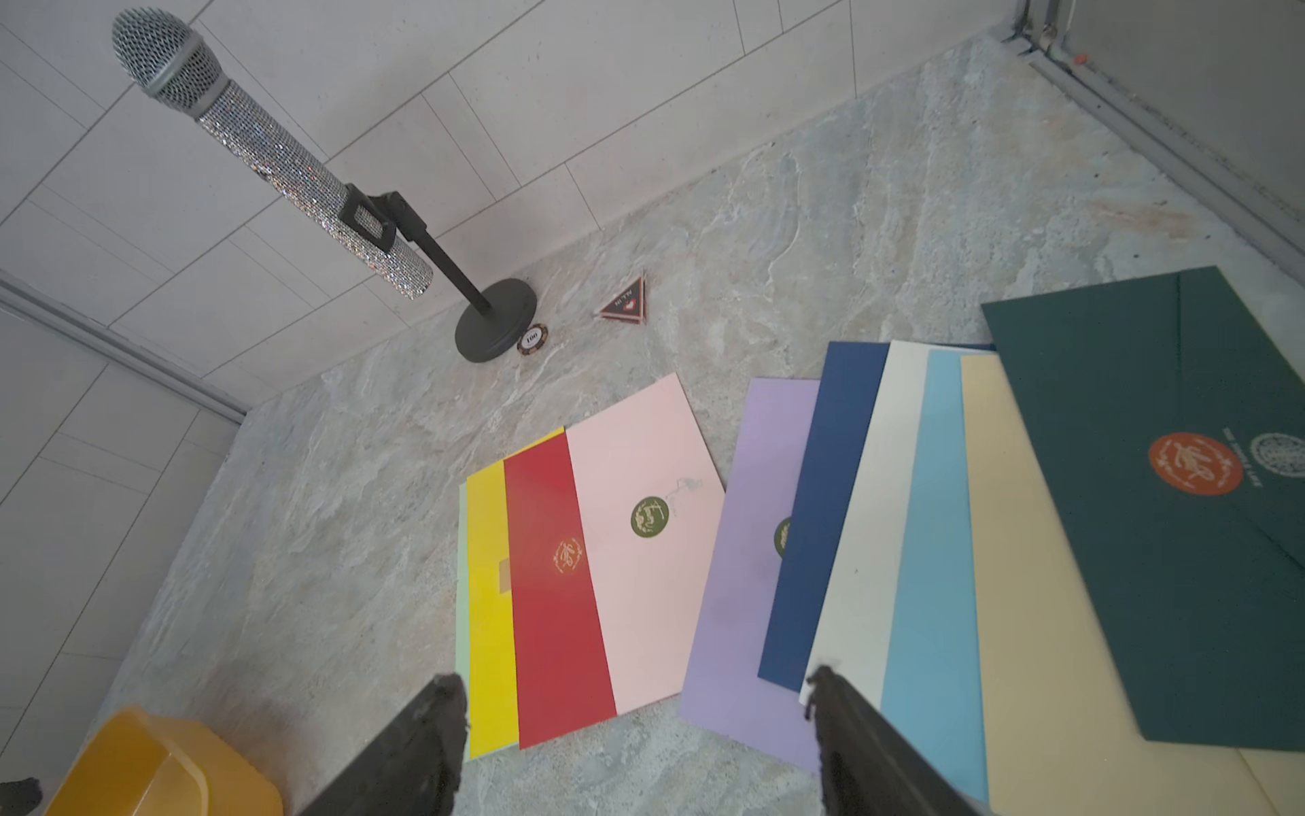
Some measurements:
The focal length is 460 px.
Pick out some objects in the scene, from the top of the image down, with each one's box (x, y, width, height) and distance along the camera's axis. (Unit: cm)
1. silver microphone: [113, 9, 319, 290]; 30.6 cm
2. black microphone stand: [340, 184, 197, 178]; 53.2 cm
3. navy blue envelope: [759, 342, 130, 350]; 32.0 cm
4. light blue envelope: [882, 351, 106, 451]; 22.3 cm
5. beige envelope: [962, 356, 343, 460]; 19.6 cm
6. pink envelope: [567, 375, 157, 338]; 34.7 cm
7. purple envelope: [680, 378, 139, 394]; 26.4 cm
8. yellow envelope: [466, 460, 53, 299]; 31.8 cm

